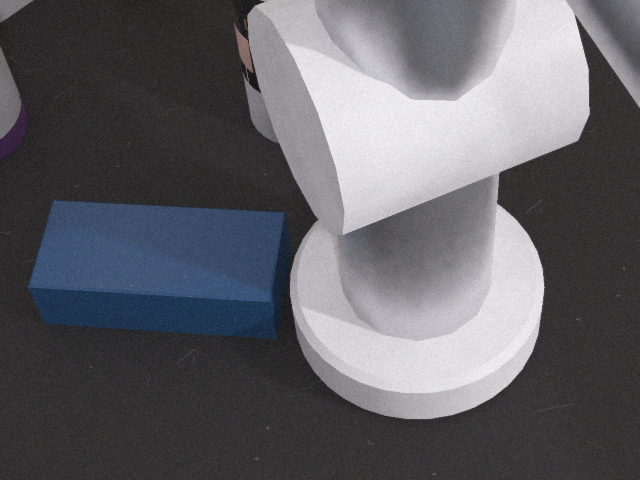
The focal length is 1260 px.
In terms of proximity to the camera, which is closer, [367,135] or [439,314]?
[367,135]

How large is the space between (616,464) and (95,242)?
284mm

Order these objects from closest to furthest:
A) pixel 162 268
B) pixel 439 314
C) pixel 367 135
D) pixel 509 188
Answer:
pixel 367 135, pixel 439 314, pixel 162 268, pixel 509 188

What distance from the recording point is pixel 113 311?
649 mm

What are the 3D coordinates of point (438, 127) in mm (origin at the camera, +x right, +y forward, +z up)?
(44, 465, 42)

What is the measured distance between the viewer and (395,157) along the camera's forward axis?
466 millimetres

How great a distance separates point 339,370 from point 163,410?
0.316ft

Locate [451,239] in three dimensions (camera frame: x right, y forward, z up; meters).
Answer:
(0.057, 0.542, 0.000)

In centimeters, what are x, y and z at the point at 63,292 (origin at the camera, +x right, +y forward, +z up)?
(-13.1, 63.9, -2.7)

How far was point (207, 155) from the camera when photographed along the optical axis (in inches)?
28.67

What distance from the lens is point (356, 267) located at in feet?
1.90

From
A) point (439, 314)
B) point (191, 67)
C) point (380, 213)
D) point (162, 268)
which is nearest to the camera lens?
point (380, 213)

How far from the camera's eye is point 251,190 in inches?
28.00

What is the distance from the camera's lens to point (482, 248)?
1.866ft

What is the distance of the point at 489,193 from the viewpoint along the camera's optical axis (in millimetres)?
541

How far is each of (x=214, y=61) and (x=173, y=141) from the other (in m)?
0.07

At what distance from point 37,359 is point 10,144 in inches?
5.76

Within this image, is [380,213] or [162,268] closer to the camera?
[380,213]

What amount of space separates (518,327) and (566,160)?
0.457ft

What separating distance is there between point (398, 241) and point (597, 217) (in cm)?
18.5

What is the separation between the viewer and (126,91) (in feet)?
2.50

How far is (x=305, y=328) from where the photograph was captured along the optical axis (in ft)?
2.03
